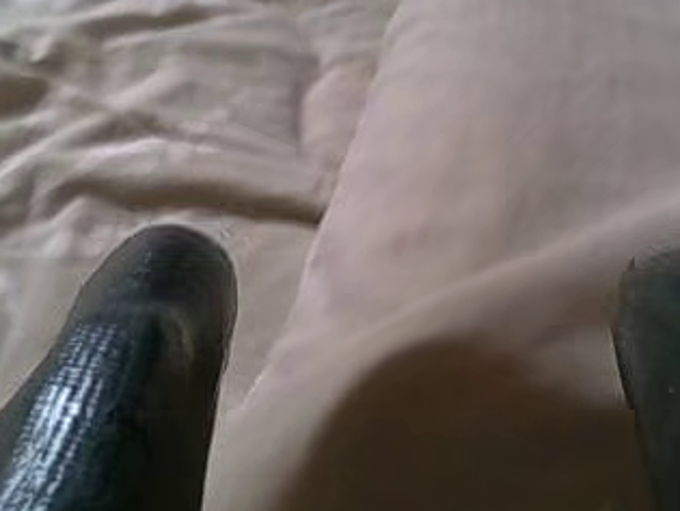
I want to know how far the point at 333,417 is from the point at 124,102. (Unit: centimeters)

approx. 29.1 centimeters

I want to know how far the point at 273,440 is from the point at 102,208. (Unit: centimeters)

approx. 22.3 centimeters

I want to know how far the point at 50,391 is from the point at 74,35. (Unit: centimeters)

approx. 44.8 centimeters

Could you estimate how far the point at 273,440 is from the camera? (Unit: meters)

approx. 0.204 meters

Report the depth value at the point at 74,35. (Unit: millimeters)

approx. 477 millimeters

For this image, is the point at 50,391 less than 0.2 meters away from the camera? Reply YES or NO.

YES

